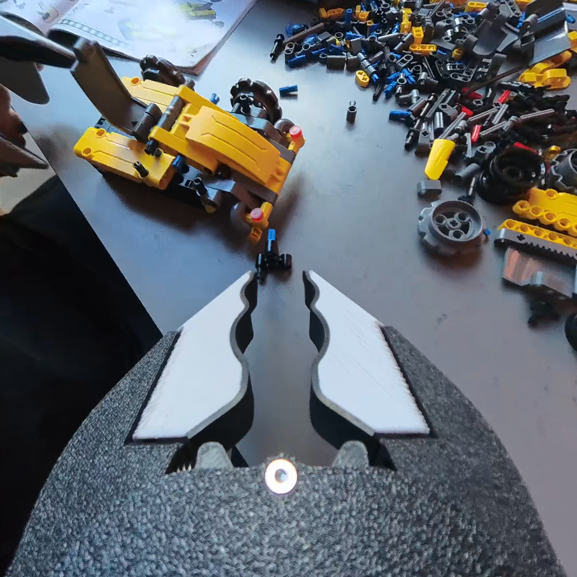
| depth at the surface at column 10, row 448 | 13.9 centimetres |
| measured depth of the surface at column 138, row 154 | 17.9 centimetres |
| depth to the surface at column 137, row 353 | 25.0 centimetres |
| the surface at column 47, row 358 distance from viewpoint | 18.4 centimetres |
| estimated depth of the surface at column 427, row 2 | 28.0 centimetres |
| the surface at column 187, row 312 camera depth | 17.0 centimetres |
| 3D distance between the surface at column 187, row 312 and the surface at column 427, row 2 | 36.7 centimetres |
| the surface at column 102, row 101 z distance from camera | 16.8 centimetres |
